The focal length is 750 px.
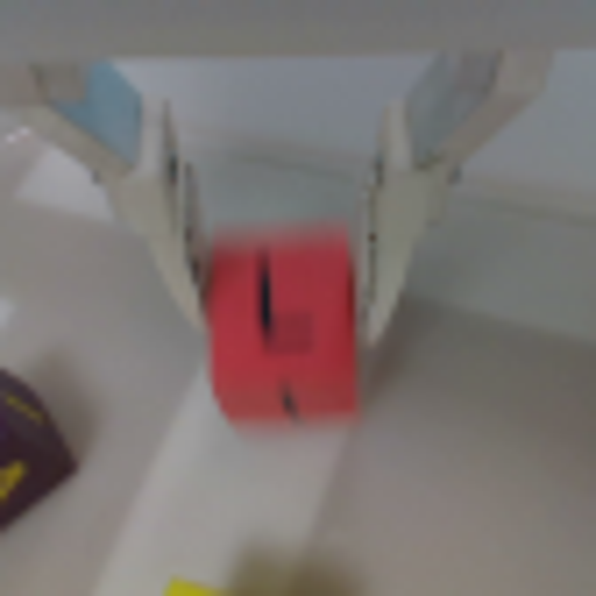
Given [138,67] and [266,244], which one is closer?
[266,244]

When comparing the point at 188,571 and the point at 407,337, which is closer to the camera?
the point at 188,571

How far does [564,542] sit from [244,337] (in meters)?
0.091

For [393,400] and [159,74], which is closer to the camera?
[393,400]

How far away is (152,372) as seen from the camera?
22.8 cm

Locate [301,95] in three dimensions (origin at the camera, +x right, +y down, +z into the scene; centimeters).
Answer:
(-0.1, -7.2, 26.6)

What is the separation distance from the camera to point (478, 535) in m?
0.182

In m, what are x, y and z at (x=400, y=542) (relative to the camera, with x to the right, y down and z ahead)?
(0.023, 0.060, 0.185)

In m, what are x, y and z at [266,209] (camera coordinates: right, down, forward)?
(-0.013, -0.030, 0.252)

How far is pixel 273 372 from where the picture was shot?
19.4 cm

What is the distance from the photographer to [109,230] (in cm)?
26.2

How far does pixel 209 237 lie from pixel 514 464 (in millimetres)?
123

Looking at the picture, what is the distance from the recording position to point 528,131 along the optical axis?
0.241 metres

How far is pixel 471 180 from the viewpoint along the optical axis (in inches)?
9.35

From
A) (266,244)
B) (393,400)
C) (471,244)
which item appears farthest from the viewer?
(471,244)

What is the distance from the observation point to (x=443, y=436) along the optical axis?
0.646 ft

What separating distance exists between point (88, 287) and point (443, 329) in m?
0.118

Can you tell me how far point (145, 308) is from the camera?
0.241 meters

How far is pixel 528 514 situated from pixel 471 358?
0.044 meters

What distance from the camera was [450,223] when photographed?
0.763ft

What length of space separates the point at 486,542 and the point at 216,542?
0.225 ft

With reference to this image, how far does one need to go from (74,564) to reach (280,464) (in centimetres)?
6.1

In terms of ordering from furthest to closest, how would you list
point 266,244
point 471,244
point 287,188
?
point 287,188, point 471,244, point 266,244
